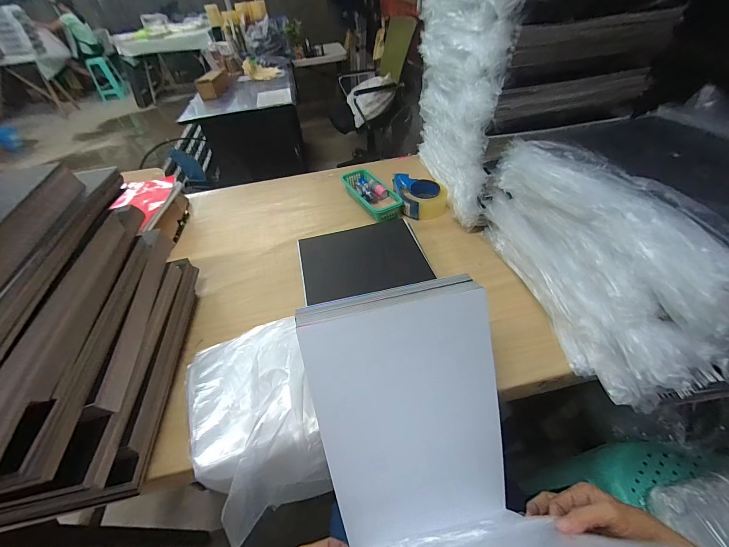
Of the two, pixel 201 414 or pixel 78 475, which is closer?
pixel 78 475

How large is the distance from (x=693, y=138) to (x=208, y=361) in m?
0.852

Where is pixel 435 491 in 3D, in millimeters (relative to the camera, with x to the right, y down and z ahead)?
(105, 323, 464)

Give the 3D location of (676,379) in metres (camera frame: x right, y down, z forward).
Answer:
(0.341, 0.116, 0.343)

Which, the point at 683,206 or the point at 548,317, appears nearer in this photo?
the point at 683,206

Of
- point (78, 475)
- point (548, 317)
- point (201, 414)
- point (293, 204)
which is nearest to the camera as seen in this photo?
point (78, 475)

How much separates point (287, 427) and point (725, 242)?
516 millimetres

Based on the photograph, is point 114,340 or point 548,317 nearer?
point 114,340

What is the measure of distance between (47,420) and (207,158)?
2.482 metres

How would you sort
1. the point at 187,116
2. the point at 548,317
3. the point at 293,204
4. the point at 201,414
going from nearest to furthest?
the point at 201,414 < the point at 548,317 < the point at 293,204 < the point at 187,116

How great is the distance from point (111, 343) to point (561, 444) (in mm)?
1556

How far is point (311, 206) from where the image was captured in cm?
92.3

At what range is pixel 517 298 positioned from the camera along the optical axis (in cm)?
61.0

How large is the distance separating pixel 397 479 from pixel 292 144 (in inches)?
97.98

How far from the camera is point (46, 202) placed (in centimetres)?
41.3

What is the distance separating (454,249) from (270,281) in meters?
0.439

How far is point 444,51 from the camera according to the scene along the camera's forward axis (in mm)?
699

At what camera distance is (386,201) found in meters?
0.854

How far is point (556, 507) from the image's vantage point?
0.377 metres

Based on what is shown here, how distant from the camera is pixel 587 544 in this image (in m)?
0.299

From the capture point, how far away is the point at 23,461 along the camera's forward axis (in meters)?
0.301

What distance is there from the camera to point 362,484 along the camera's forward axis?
449mm

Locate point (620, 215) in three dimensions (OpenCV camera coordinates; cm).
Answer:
(30.1, -6.8, 36.8)
